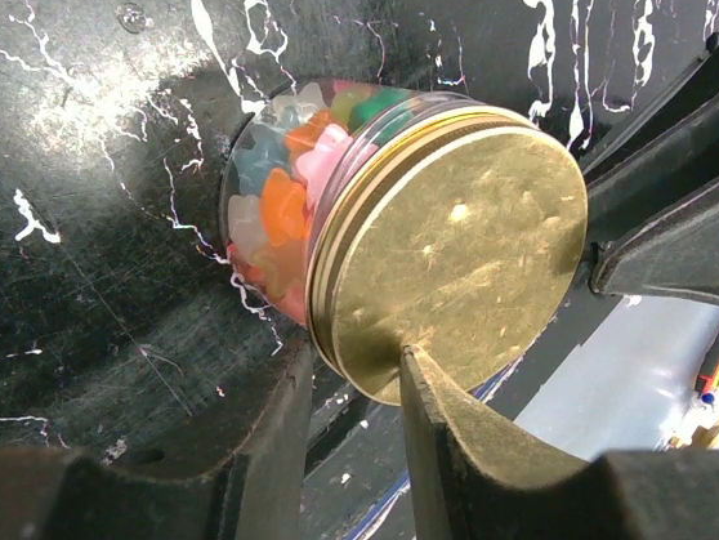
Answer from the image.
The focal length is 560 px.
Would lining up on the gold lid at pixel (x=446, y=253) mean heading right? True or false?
True
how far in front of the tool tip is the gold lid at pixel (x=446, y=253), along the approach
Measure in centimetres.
1.2cm
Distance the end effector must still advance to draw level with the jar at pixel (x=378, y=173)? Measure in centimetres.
1.7cm
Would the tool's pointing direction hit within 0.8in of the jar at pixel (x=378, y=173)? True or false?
False
